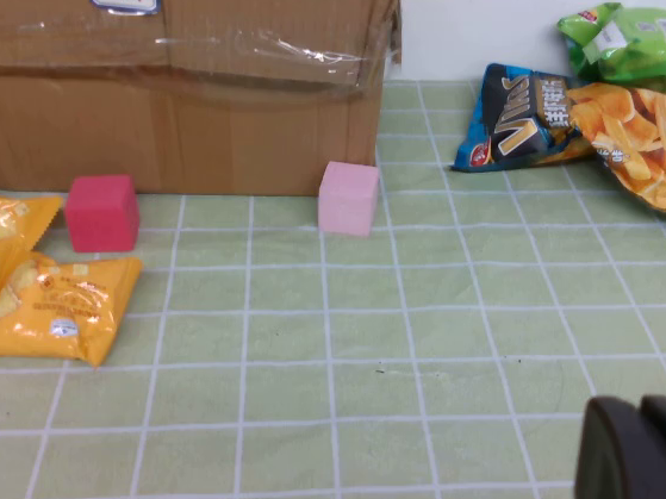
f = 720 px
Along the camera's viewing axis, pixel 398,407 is 40.4 centimetres out.
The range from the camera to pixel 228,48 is 44.3 centimetres.
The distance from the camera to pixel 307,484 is 36.5 centimetres.
